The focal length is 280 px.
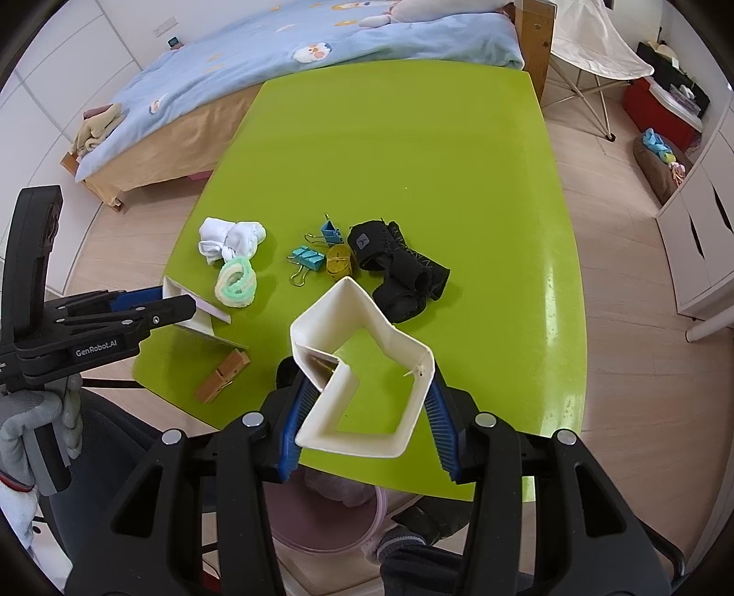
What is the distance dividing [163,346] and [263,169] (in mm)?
237

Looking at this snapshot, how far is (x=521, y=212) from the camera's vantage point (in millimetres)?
225

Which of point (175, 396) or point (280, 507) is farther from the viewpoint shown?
point (280, 507)

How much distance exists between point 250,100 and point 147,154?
20.85 inches

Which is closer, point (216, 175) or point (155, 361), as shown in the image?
point (155, 361)

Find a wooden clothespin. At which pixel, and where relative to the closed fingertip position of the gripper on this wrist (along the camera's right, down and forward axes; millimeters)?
(222, 374), offset (-119, 27, 75)

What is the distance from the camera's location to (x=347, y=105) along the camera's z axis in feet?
1.07

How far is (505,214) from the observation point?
0.742ft

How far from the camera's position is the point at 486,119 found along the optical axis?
0.28 meters

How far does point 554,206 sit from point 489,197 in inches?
2.87

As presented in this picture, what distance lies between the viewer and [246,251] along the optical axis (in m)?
0.23

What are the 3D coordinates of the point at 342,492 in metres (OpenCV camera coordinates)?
(-0.048, 0.387, 0.461)

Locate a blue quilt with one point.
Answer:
(275, 50)

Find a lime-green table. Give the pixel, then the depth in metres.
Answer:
(413, 151), 0.270 metres

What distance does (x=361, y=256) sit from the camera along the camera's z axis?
203mm

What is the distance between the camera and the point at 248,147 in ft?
1.09

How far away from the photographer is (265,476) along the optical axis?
63 mm

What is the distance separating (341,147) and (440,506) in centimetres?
59.3

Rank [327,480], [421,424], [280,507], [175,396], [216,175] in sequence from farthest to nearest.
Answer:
[327,480] > [280,507] > [216,175] > [175,396] > [421,424]

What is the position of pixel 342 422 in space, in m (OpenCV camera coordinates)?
(-0.017, 0.089, 0.186)
